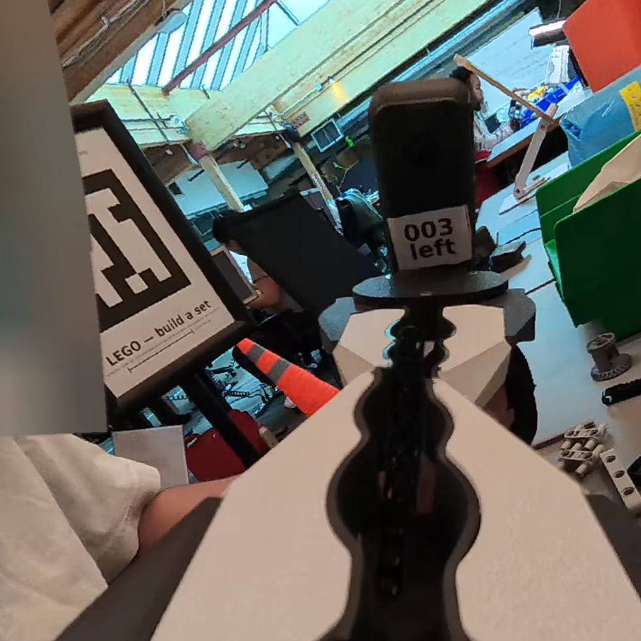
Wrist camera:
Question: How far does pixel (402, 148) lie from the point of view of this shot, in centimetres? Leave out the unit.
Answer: 27.2

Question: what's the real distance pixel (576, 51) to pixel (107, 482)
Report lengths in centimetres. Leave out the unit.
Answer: 150.1

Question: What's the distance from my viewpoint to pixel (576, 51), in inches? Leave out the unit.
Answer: 58.0

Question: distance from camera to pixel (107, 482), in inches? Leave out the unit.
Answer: 17.5

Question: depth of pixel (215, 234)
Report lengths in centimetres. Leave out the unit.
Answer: 141.4

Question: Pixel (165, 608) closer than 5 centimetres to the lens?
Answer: No

